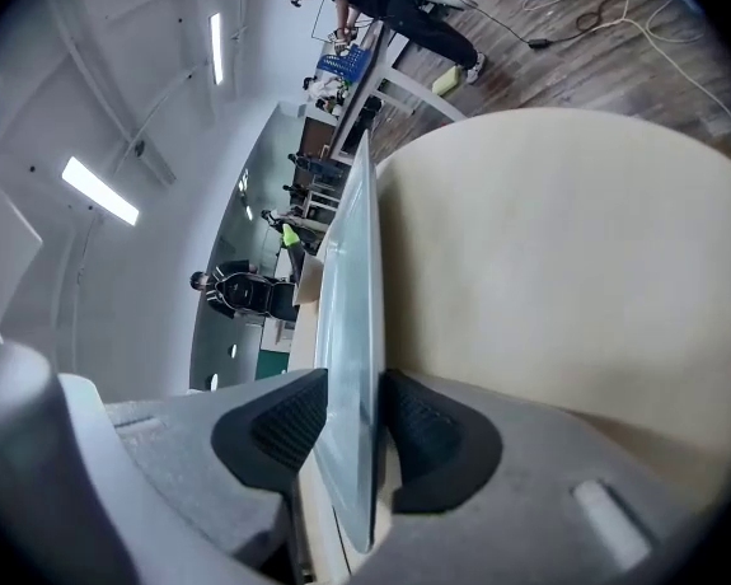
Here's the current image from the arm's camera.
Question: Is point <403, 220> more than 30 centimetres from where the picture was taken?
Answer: No

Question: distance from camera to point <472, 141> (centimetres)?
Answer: 8.3 centimetres

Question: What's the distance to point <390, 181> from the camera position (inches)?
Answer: 6.3 inches

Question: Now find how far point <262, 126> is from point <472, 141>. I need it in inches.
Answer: 190.9 inches

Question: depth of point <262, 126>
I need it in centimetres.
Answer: 283.7 centimetres

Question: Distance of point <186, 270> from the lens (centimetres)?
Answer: 240.5 centimetres

